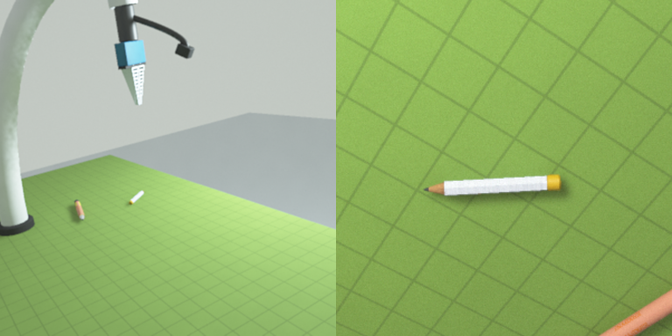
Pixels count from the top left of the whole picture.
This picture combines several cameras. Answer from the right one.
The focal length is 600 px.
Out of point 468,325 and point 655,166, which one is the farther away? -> It's point 468,325.
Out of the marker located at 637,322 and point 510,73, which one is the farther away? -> It's the marker located at 637,322.
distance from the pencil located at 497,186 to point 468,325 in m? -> Somewhere around 0.130 metres.
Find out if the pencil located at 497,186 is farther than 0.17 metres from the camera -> yes
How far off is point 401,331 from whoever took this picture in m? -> About 0.463 metres from the camera.
